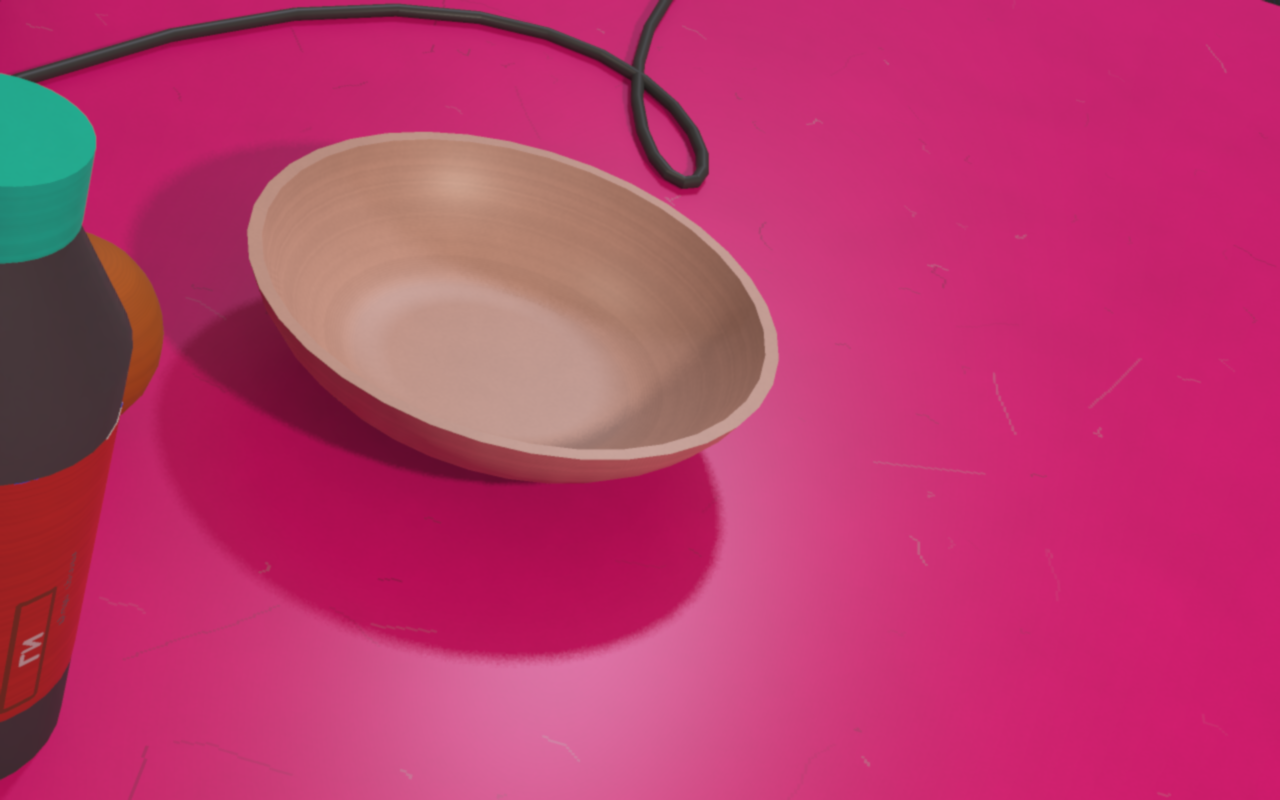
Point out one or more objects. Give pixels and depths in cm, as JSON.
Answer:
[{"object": "bowl", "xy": [509, 306], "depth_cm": 52.8}]

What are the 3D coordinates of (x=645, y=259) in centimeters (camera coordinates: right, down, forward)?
(0.1, -3.2, 53.6)

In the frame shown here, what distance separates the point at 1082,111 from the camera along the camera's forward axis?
707 millimetres

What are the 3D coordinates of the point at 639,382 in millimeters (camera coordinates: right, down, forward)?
(0, -4, 517)

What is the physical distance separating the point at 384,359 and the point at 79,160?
172 millimetres

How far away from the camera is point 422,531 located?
46.4 centimetres

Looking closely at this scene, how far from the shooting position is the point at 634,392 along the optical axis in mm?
514

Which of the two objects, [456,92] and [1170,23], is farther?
[1170,23]

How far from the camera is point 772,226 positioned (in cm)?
59.9

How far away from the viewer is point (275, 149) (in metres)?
0.560

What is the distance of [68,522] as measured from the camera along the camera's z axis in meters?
0.356

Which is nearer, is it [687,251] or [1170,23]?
[687,251]

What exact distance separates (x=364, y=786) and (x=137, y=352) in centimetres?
9.5

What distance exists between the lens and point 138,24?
58.8 cm

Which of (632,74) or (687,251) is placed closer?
(687,251)

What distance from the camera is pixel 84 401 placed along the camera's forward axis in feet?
1.121

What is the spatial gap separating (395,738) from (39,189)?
135mm

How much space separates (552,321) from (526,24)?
0.141 meters
